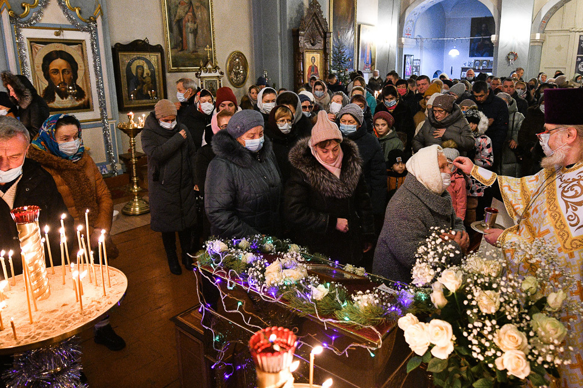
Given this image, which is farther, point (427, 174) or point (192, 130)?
point (192, 130)

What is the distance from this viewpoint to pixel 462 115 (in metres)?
4.65

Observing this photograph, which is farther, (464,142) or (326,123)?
(464,142)

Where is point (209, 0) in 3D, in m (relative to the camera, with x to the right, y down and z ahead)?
(-1.83, -4.42, 9.43)

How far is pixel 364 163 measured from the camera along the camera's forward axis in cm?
394

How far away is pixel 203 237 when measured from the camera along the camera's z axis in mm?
5119

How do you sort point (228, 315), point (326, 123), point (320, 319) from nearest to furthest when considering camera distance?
point (320, 319), point (228, 315), point (326, 123)

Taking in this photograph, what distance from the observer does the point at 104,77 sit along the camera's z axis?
749 cm

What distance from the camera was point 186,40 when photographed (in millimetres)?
9226

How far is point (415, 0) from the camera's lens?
14649mm

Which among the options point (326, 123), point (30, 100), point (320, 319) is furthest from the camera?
point (30, 100)

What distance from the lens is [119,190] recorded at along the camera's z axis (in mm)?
7471

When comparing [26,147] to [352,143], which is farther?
[352,143]

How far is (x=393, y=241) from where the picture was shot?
2376 millimetres

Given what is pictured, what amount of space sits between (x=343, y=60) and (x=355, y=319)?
12.2 metres

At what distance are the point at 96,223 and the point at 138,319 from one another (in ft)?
3.36

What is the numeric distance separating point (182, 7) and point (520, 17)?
33.8 ft

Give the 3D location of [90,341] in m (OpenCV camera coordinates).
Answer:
(-1.56, 1.15, 3.54)

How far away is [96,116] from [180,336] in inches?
248

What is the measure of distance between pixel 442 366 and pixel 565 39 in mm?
15047

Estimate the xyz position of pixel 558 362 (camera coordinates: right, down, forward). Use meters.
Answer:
(0.79, 0.50, 1.20)

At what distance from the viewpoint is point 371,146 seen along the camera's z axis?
13.1ft

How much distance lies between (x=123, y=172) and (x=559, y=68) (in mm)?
13411
